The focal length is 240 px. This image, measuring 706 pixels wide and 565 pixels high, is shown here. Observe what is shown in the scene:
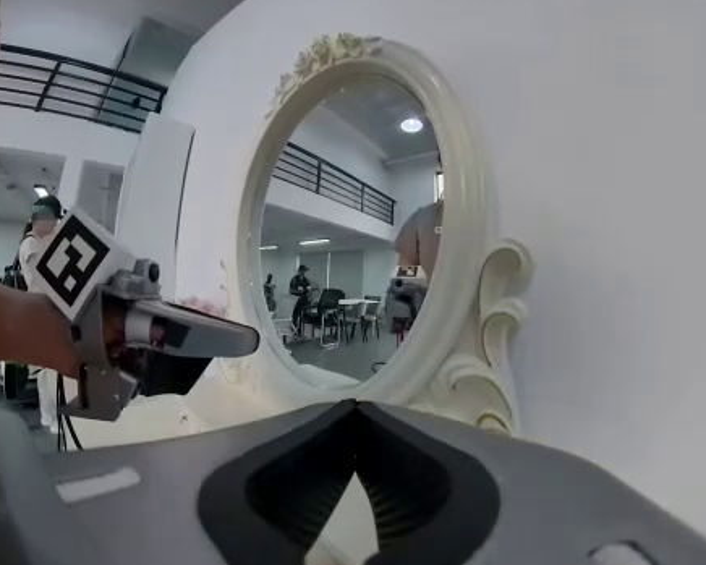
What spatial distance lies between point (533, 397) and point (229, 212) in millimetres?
680

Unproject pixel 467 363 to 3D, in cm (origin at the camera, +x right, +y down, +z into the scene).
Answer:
(11.8, 8.4, 23.3)

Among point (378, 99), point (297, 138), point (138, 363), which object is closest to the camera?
point (138, 363)

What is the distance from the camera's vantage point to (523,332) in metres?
0.209

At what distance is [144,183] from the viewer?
892 millimetres

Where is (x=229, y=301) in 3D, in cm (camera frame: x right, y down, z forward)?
(-30.0, 4.7, 55.6)

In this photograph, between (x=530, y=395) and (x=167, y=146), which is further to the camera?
(x=167, y=146)

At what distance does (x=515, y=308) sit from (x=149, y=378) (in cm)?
34.9

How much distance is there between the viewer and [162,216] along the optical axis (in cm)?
96.6

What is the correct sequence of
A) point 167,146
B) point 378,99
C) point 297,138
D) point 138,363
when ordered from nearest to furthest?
1. point 138,363
2. point 378,99
3. point 297,138
4. point 167,146

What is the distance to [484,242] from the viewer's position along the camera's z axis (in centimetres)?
22.0

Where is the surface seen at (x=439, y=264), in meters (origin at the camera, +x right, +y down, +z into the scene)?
(0.093, -0.019, 0.254)

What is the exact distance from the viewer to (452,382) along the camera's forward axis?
23.8cm

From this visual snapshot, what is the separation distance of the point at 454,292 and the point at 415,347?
0.075 meters

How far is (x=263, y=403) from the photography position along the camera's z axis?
0.482 meters

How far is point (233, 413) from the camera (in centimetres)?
45.1

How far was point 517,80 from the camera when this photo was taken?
0.665ft

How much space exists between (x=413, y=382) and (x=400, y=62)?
42.9 centimetres

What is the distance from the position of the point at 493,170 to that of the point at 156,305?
1.105 feet

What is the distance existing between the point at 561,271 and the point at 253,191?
1.913ft

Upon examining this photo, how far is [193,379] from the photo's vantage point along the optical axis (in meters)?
0.196

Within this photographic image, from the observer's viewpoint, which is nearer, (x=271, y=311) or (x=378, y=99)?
(x=378, y=99)
